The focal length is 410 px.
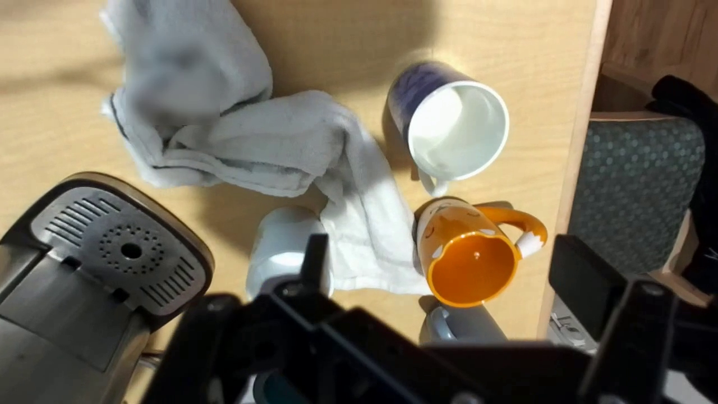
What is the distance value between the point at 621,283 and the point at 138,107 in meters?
0.30

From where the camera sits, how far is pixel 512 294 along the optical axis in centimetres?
54.2

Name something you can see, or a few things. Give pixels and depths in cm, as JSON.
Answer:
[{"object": "grey cloth", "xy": [291, 134], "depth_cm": 33.0}, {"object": "purple-blue mug", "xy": [449, 123], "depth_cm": 39.7}, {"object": "white cup", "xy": [286, 247], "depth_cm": 36.4}, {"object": "orange mug", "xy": [474, 270], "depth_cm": 42.0}]

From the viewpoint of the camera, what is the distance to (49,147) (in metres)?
0.36

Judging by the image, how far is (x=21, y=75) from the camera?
0.33 meters

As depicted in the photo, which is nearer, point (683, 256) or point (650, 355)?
point (650, 355)

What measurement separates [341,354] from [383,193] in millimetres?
306

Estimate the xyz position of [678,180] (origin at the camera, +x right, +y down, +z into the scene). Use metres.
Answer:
(0.690, -0.052, 0.900)

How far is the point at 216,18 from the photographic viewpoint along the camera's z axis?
30.3cm

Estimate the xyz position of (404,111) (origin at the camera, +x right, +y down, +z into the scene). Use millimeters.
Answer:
(34, -75, 335)

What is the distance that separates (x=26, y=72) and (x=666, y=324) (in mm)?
436

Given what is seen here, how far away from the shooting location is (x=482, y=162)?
13.41 inches

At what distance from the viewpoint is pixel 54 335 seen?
0.33 metres

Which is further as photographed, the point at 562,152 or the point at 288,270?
the point at 562,152

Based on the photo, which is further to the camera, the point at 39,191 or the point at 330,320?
the point at 39,191

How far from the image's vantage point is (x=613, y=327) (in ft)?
0.30

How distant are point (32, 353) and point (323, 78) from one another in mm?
315

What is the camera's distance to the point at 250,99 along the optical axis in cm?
33.9
